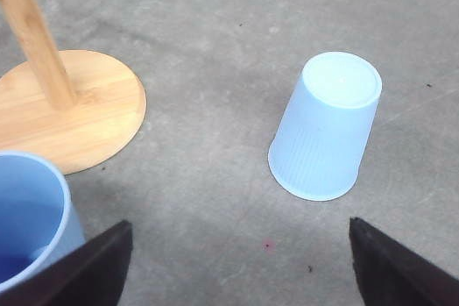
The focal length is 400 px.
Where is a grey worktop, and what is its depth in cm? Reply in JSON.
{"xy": [215, 7], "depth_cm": 49.5}
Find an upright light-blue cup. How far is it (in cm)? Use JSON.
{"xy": [6, 222], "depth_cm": 26.4}
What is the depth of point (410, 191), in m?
0.355
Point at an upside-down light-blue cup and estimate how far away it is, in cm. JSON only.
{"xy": [327, 127], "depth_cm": 28.1}
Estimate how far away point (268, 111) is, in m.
0.401
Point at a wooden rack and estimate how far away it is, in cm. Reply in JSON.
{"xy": [24, 25], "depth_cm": 28.7}
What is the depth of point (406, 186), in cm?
35.8
